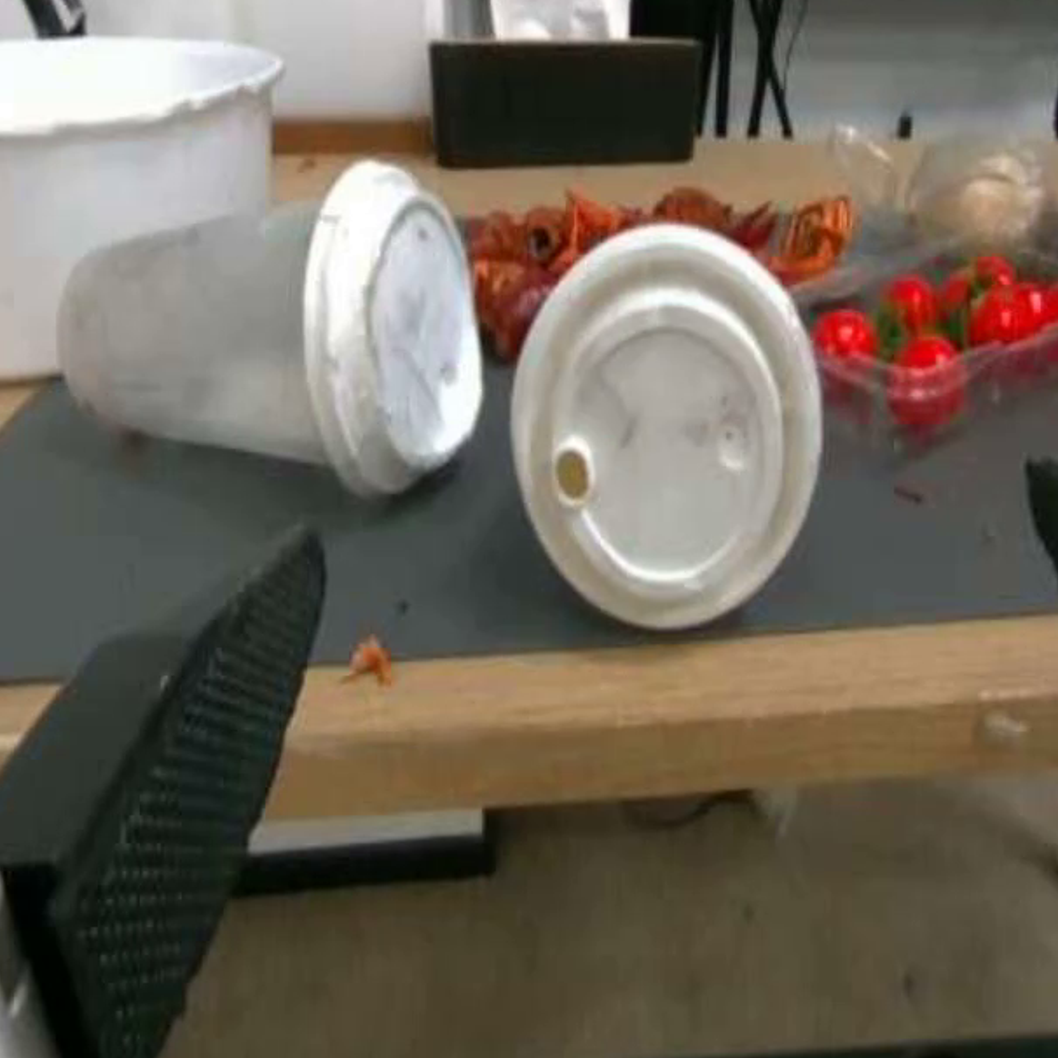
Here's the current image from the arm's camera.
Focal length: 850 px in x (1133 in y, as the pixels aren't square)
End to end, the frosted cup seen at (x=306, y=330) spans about 15 centimetres.
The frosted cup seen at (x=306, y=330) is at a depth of 27 centimetres.
